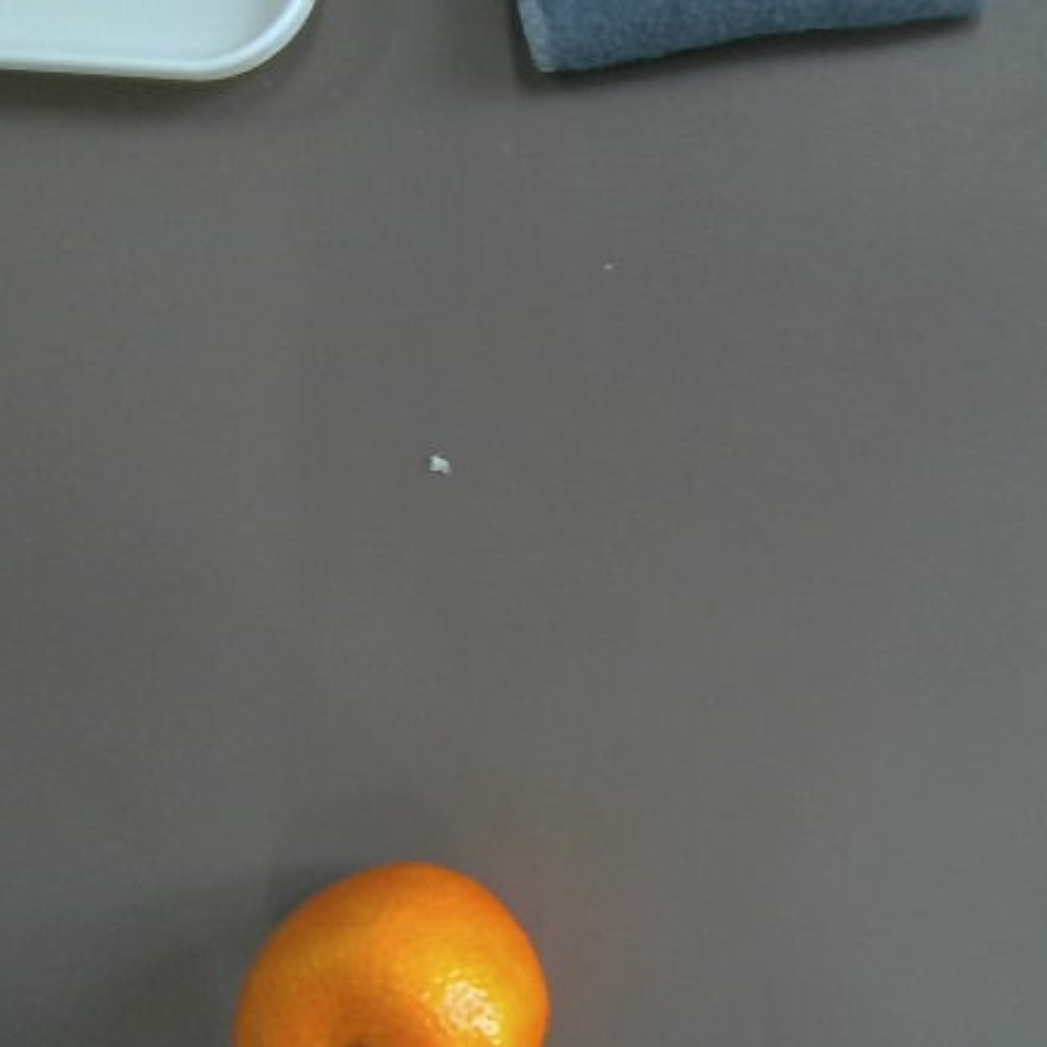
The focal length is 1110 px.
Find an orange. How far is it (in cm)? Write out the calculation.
Position in the image: (395, 997)
Edge pixels: (238, 1007), (546, 1007)
Size in pixels = 546 - 238 = 308 px
Physical size ≈ 7.1 cm
Distance = focal length × physical size / size in pixels = 1110 × 7.1 / 308 = 25.6 cm
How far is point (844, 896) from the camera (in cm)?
29.3
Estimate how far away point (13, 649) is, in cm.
31.4
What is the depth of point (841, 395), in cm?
29.6
